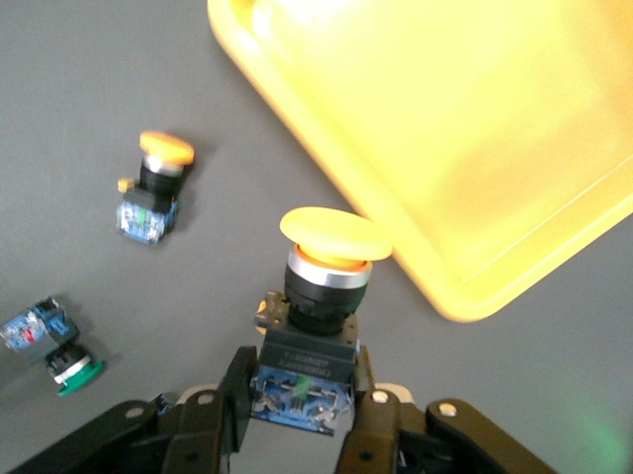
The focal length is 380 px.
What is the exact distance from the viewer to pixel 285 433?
385mm

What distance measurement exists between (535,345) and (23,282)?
475 millimetres

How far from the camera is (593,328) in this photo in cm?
37.1

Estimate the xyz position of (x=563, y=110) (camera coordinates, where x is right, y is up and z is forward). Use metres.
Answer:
(0.198, 0.105, 0.308)

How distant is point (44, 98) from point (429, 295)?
0.34m

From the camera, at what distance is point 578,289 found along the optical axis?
0.36 metres

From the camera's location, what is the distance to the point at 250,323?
13.76 inches

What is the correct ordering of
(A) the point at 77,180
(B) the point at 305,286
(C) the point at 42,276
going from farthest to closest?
(C) the point at 42,276, (A) the point at 77,180, (B) the point at 305,286

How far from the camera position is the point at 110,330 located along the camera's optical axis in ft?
1.13

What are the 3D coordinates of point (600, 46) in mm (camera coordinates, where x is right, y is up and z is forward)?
(220, 150, 297)

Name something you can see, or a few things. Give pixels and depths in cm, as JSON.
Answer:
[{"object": "yellow-capped button", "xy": [332, 268], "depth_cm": 12.3}]

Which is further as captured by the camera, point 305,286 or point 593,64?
point 593,64

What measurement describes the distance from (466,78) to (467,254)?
0.15 meters

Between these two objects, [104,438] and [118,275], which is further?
[118,275]

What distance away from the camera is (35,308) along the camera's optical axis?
31.8 centimetres

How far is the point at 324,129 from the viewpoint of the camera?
0.28 meters

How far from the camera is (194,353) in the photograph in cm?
35.5

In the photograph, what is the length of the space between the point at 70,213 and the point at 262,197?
0.16 metres
